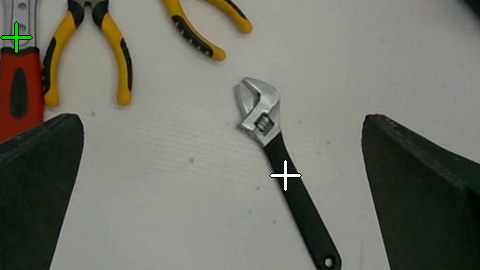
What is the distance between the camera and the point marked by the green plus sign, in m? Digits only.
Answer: 0.381
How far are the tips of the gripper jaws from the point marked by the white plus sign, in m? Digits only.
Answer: 0.280
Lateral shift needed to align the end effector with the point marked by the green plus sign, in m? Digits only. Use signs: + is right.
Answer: -0.178
